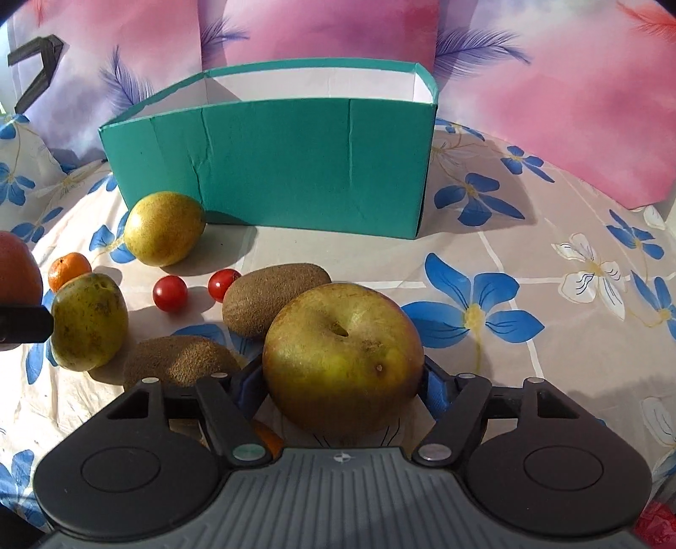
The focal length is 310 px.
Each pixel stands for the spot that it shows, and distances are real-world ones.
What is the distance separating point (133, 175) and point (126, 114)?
0.076 metres

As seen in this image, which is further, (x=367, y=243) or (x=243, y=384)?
(x=367, y=243)

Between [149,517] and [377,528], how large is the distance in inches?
1.45

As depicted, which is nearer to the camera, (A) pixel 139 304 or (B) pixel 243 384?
(B) pixel 243 384

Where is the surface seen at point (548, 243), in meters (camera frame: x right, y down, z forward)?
(0.191, -0.039, 0.244)

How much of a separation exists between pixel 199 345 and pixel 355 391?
8.4 centimetres

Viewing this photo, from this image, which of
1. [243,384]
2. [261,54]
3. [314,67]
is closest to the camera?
[243,384]

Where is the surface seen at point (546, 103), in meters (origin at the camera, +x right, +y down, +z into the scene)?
(0.300, -0.265, 0.329)

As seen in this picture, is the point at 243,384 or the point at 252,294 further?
the point at 252,294

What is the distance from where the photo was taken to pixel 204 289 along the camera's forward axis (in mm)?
210

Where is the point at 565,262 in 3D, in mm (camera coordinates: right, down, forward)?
(199, -19, 227)

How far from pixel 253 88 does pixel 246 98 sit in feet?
0.055

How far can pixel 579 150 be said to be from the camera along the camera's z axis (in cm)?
33.0

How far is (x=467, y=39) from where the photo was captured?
1.102 feet

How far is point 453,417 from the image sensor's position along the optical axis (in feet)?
0.224

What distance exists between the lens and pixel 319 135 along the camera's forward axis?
18.4cm

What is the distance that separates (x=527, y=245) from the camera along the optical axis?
241 millimetres

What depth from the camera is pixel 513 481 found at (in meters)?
0.043

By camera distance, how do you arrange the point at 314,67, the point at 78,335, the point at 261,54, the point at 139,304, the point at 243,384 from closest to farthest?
the point at 243,384, the point at 78,335, the point at 139,304, the point at 314,67, the point at 261,54

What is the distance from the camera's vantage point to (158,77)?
33.4cm

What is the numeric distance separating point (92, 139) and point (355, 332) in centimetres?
56.8

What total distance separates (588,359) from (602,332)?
35 mm

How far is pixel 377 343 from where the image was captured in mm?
106
